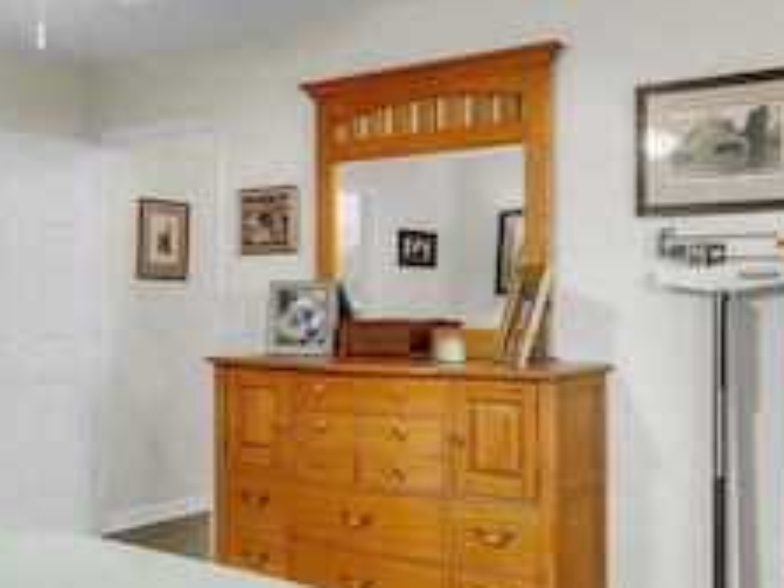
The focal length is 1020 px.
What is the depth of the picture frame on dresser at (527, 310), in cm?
366.4
